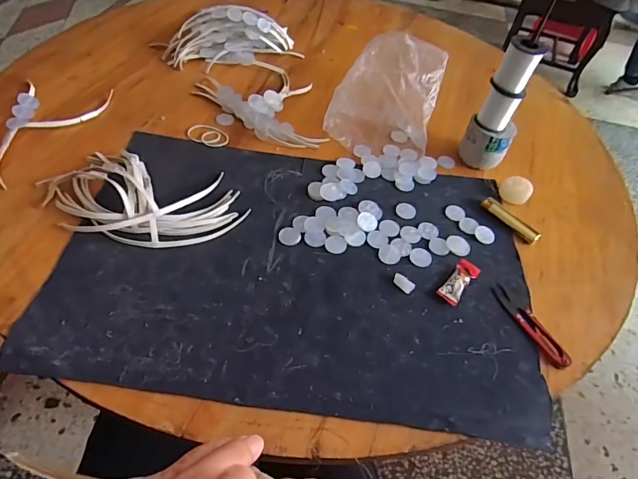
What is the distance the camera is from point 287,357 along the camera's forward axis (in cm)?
41.3

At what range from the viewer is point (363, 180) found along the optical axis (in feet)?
1.92

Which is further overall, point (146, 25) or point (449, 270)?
point (146, 25)

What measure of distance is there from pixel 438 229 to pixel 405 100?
0.23m

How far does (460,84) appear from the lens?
76.6cm

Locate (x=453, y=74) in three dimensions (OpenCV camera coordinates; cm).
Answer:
(24.4, -30.0, 79.0)

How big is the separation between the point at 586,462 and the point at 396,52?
1061mm

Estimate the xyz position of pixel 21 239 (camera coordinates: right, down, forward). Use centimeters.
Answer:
(-31.8, 0.0, 46.4)

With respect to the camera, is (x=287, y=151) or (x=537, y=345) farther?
(x=287, y=151)

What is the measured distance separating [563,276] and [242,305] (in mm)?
377

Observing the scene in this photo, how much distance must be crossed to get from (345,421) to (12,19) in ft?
8.71

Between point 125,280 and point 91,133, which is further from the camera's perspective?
point 91,133

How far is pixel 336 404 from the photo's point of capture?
15.27 inches

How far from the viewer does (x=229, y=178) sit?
559mm

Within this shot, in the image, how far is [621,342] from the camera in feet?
4.26

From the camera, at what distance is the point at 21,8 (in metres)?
2.22

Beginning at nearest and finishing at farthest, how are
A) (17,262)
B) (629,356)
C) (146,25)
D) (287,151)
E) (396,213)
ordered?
(17,262)
(396,213)
(287,151)
(146,25)
(629,356)

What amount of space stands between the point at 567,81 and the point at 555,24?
36.1 cm

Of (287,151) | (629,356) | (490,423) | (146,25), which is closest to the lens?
(490,423)

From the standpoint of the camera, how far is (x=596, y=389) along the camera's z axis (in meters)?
1.17

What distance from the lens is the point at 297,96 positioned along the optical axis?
2.279 feet

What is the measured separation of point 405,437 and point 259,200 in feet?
1.02

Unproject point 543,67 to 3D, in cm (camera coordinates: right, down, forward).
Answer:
(112.4, -86.5, 218.1)
